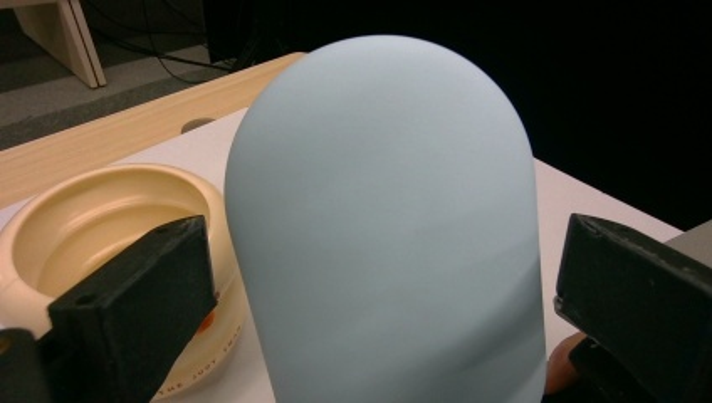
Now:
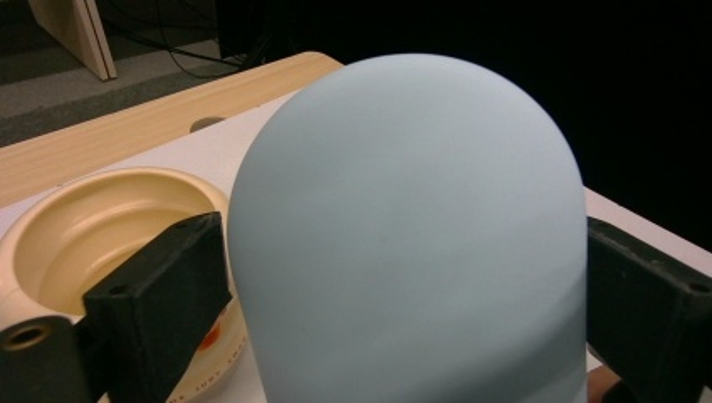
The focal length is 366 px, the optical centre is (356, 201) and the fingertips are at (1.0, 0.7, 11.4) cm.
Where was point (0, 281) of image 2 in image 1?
[1, 272]
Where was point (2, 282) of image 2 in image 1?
[2, 274]
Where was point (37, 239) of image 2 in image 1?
[34, 235]
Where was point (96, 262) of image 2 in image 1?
[94, 257]
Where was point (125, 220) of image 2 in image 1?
[121, 216]
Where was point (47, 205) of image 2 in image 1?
[42, 202]
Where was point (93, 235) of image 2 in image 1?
[90, 230]
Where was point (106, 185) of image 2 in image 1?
[100, 182]
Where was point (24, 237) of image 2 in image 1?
[21, 233]
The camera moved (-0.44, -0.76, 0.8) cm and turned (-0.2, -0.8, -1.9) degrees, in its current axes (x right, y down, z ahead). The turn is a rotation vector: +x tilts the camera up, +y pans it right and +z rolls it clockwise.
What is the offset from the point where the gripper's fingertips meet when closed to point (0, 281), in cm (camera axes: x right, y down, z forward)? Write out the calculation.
Match in image 1: (1, 272)
Lens distortion: small
Without the rotation = (1, 272) rotated by (0.2, 0.8, 1.9) degrees = (9, 258)
Parallax in y = 258 - 281 = -23 px
Pixels from centre = 258 - 201 = 57 px
Depth = (focal length * move down - pixels from centre * move ahead) / parallax = (366 * (-0.76) - 57 * 0.8) / (-23) = (-278.16 - 45.6) / (-23) = -323.76 / (-23) = 14.1 cm
Right of the camera = (x - centre x) * depth / focal length = (0 - 356) * 14.1 / 366 = -13.7 cm
Down from the camera = (y - centre y) * depth / focal length = (281 - 201) * 14.1 / 366 = 3.1 cm
Offset = (right, down, depth) - fingertips = (-13.7, 3.1, 14.1) - (1.0, 0.7, 11.4) = (-14.7, 2.4, 2.7) cm
Between the fingers? no
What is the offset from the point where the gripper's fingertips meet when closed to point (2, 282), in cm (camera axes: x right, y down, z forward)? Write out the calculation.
Match in image 1: (2, 274)
Lens distortion: small
Without the rotation = (2, 274) rotated by (0.2, 0.8, 1.9) degrees = (10, 260)
Parallax in y = 260 - 282 = -22 px
Pixels from centre = 260 - 201 = 59 px
Depth = (focal length * move down - pixels from centre * move ahead) / parallax = (366 * (-0.76) - 59 * 0.8) / (-22) = (-278.16 - 47.2) / (-22) = -325.36 / (-22) = 14.8 cm
Right of the camera = (x - centre x) * depth / focal length = (2 - 356) * 14.8 / 366 = -14.3 cm
Down from the camera = (y - centre y) * depth / focal length = (282 - 201) * 14.8 / 366 = 3.3 cm
Offset = (right, down, depth) - fingertips = (-14.3, 3.3, 14.8) - (1.0, 0.7, 11.4) = (-15.3, 2.6, 3.4) cm
Between the fingers? no
